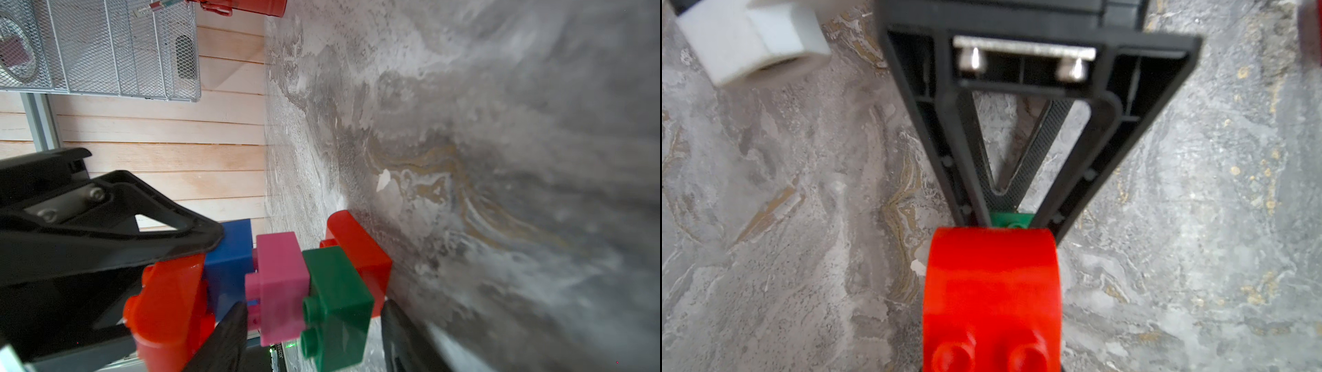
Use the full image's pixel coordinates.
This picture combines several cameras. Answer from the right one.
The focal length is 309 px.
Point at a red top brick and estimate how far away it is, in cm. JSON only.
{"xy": [989, 323], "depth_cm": 7.1}
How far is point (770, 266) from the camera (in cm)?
17.8
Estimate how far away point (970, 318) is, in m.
0.071
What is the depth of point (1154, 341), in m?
0.158
